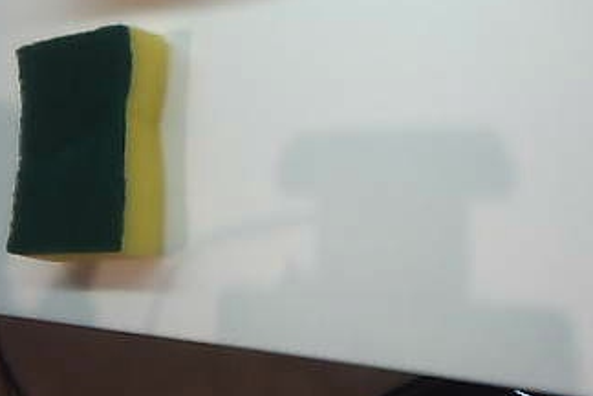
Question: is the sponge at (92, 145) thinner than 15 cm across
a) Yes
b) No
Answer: a) Yes

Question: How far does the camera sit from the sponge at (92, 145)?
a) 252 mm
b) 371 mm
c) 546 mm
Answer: b) 371 mm

